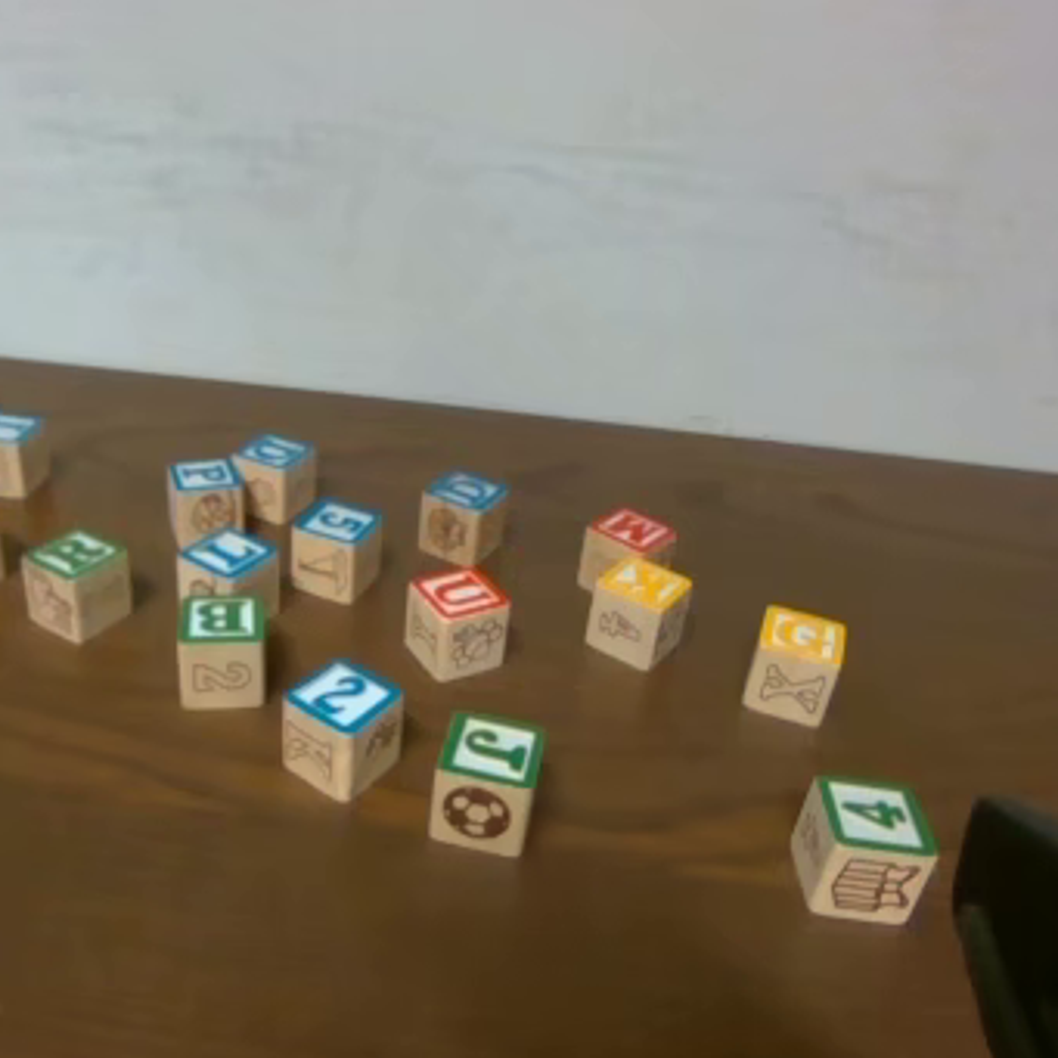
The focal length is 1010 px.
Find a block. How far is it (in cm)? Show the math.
Pixel: (864, 842)
Endpoints: (792, 841), (936, 860)
Apparent size = sqrt((936 - 792)^2 + (860 - 841)^2) = 145 px
Actual size: about 4.2 cm
Distance from the camera = focal length * actual size / apparent size = 1010 * 4.2 / 145 = 29.3 cm
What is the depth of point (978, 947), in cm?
9.1
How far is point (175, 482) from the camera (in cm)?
45.2
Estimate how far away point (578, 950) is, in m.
0.290
